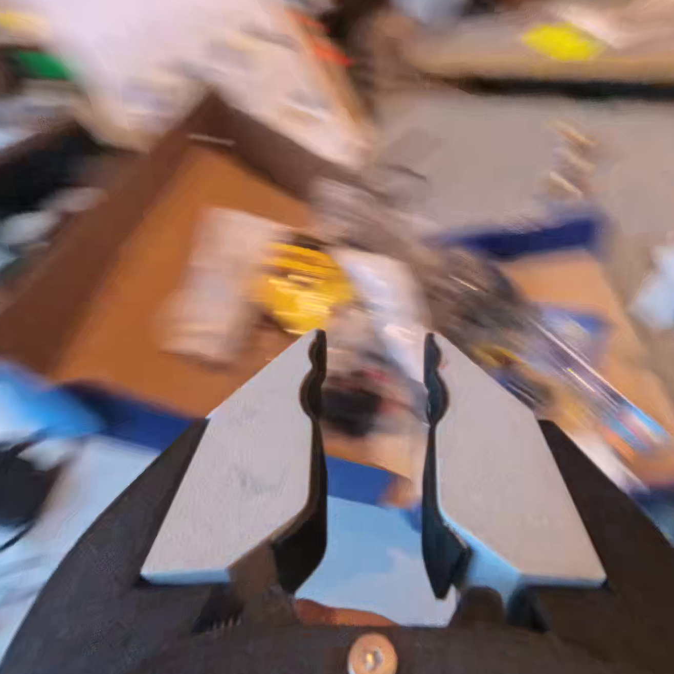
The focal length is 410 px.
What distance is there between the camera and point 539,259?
1.426 ft

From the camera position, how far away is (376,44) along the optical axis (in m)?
3.73

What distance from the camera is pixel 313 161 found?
0.46 meters

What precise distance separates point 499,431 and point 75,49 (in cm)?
62.6

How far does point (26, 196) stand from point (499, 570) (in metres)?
2.51

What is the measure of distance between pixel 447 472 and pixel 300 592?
290 millimetres

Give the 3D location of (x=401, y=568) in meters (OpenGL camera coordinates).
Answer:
(0.052, -0.178, -0.295)

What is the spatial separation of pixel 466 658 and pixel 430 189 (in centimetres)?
69.8

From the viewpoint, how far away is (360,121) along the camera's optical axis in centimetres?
70.4

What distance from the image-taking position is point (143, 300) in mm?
334

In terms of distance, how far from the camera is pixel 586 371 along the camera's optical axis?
1.048 feet

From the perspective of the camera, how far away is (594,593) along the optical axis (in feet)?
0.18

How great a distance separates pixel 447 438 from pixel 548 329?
1.007ft

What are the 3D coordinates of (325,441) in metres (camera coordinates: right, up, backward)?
(-0.005, -0.072, -0.273)

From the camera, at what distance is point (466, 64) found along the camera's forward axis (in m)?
0.85

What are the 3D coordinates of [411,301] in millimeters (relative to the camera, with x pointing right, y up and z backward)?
(58, 24, -303)

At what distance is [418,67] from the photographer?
0.94 m
